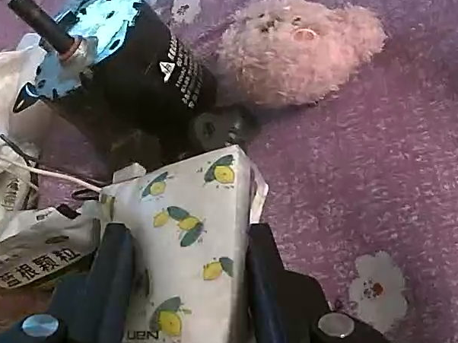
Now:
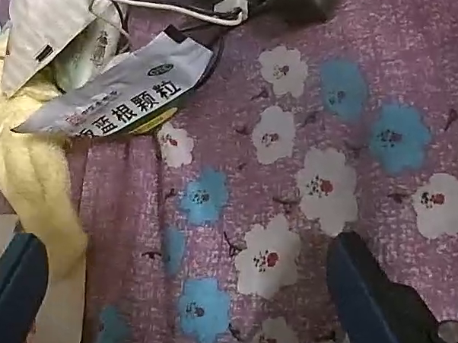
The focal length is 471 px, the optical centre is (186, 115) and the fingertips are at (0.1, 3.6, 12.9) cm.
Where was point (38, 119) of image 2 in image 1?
out of view
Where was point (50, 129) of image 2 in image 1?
out of view
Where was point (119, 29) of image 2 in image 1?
[29, 174]
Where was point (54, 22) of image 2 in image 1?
out of view
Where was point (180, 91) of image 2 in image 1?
[79, 256]
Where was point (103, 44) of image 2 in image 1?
[14, 190]
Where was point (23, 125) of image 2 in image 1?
out of view
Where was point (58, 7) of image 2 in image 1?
out of view
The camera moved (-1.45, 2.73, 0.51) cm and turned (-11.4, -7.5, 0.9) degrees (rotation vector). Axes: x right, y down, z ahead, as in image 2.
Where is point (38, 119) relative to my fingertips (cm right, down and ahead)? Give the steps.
Match in image 1: out of view, so can't triangulate
Depth ≈ 18.5 cm
Right of the camera ≈ -6.0 cm
Down from the camera ≈ 0.2 cm
Offset = (right, down, depth) − fingertips = (-6.0, 0.2, 18.5) − (0.1, 3.6, 12.9) = (-6.1, -3.4, 5.6) cm
If I closed now, would that point be between the fingertips? no
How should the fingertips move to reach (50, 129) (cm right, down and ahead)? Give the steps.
Match in image 1: out of view, so can't triangulate
Depth ≈ 18.5 cm
Right of the camera ≈ -5.5 cm
Down from the camera ≈ 0.6 cm
Offset = (right, down, depth) − fingertips = (-5.5, 0.6, 18.5) − (0.1, 3.6, 12.9) = (-5.6, -3.0, 5.6) cm
If I closed now, would that point be between the fingertips? no
